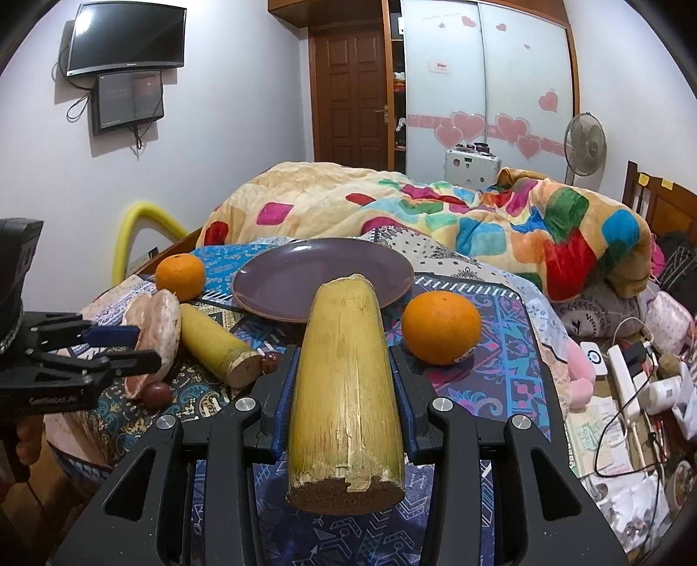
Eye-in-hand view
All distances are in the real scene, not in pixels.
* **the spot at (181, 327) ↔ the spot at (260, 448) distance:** 17.4 cm
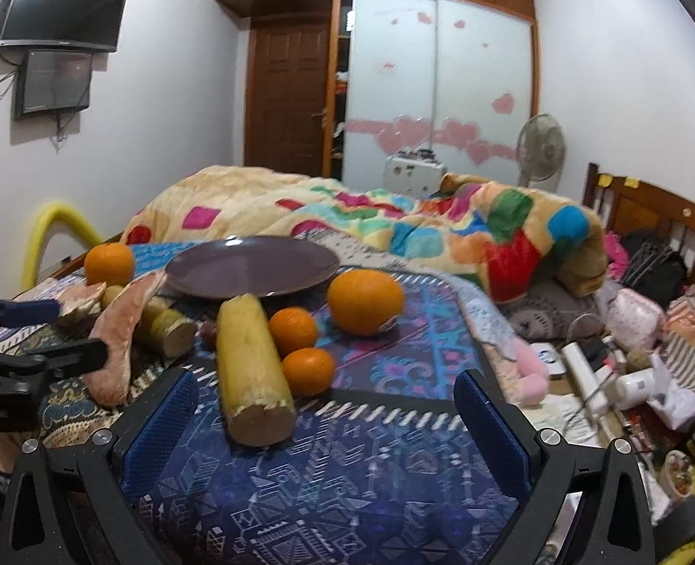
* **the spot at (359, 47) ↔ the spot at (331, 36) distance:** 20.9 cm
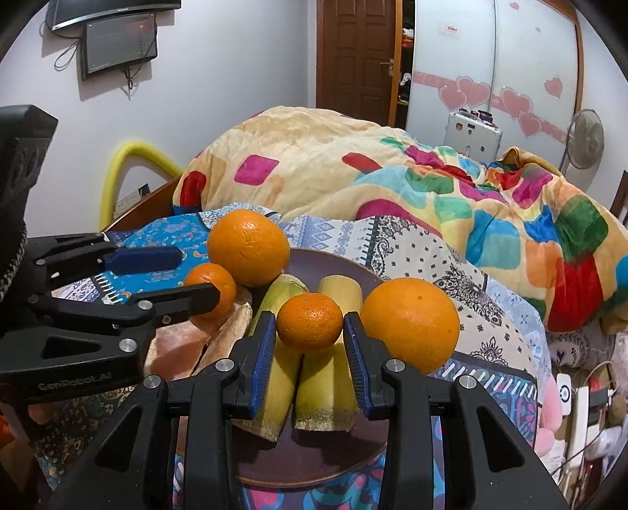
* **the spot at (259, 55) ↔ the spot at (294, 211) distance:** 180.6 cm
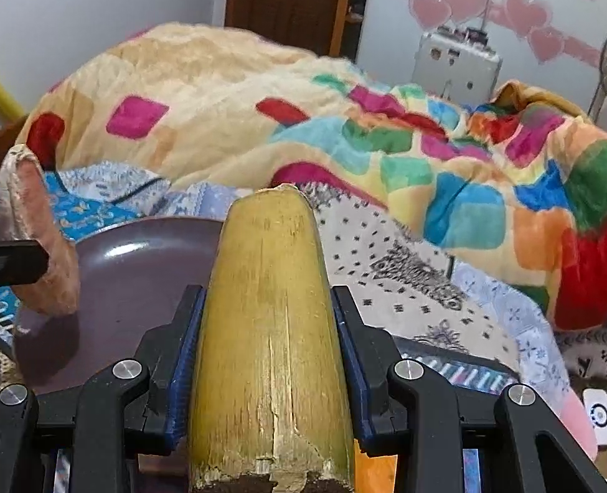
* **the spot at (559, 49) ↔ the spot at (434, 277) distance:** 192.9 cm
